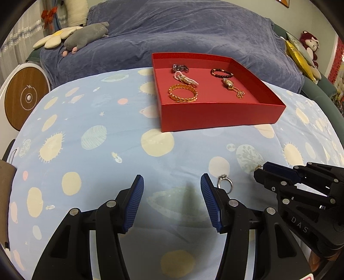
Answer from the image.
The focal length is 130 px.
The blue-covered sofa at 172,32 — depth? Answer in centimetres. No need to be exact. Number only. 74
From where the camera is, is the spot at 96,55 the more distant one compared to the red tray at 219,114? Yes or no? Yes
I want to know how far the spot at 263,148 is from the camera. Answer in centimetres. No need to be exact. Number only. 18
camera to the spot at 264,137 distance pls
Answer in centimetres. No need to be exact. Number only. 20
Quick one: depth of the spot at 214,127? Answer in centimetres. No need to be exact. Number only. 20
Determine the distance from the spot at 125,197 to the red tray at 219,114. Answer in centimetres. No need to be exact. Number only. 16
